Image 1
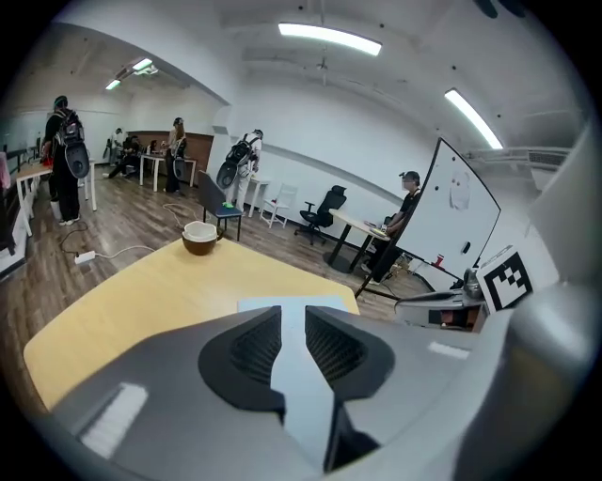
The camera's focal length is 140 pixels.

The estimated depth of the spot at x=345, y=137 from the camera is 2.43m.
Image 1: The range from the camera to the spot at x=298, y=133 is 2.53m.
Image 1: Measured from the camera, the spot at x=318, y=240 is 2.97m away.
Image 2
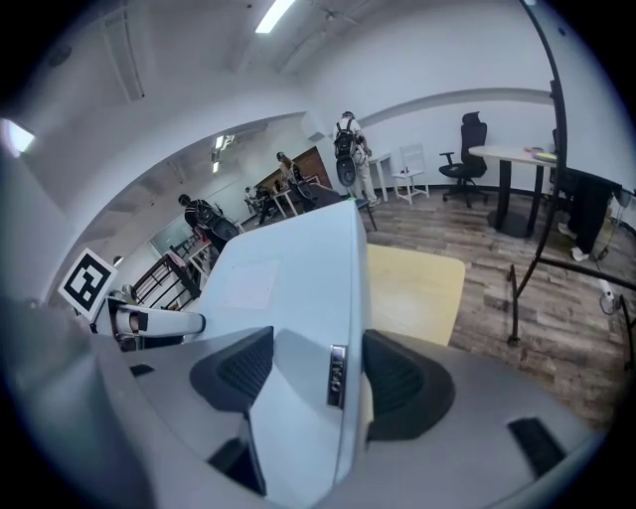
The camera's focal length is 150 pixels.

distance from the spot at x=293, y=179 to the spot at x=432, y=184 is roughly 2.91m
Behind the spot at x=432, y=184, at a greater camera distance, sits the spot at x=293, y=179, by 1.09m.
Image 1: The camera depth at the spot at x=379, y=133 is 2.28m.
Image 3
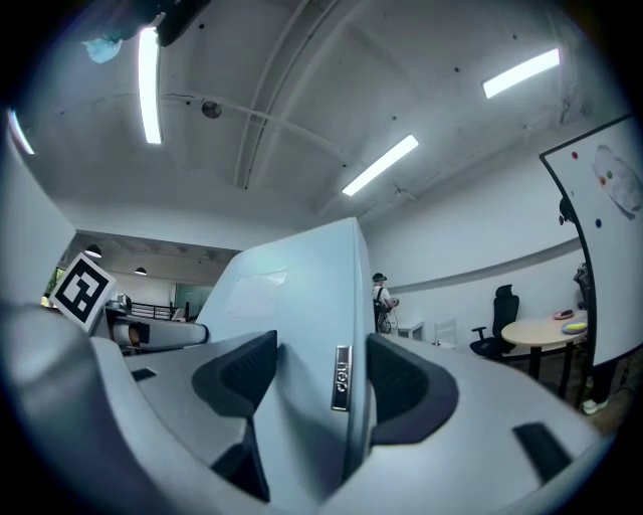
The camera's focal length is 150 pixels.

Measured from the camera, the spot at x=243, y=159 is 2.16m away.
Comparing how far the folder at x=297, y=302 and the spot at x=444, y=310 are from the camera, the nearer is the folder at x=297, y=302.
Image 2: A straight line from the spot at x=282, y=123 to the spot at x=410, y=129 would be 3.44m long.
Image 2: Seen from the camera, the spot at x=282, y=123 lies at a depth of 3.37m.
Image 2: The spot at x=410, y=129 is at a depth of 1.82m.
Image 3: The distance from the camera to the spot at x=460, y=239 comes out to 2.04m.
